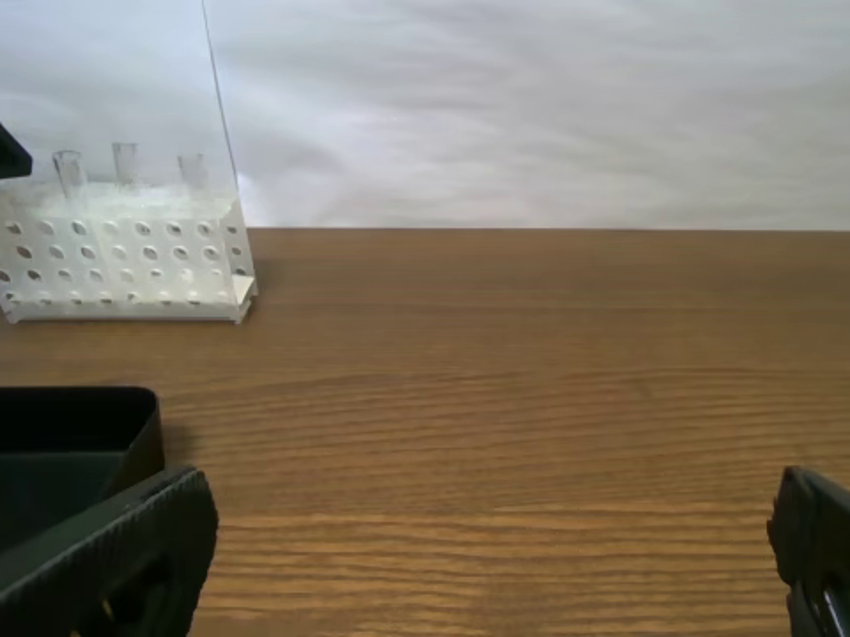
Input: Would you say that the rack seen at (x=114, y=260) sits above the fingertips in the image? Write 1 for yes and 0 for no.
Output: 1.
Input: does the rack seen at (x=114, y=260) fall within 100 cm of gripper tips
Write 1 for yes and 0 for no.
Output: 1
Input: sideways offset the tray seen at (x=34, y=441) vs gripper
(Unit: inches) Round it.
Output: Around 11 in left.
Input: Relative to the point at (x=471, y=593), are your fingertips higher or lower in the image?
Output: In the image, the fingertips appear higher than the point at (x=471, y=593).
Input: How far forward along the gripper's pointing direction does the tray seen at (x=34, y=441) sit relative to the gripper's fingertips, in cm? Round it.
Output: Roughly 15 cm.
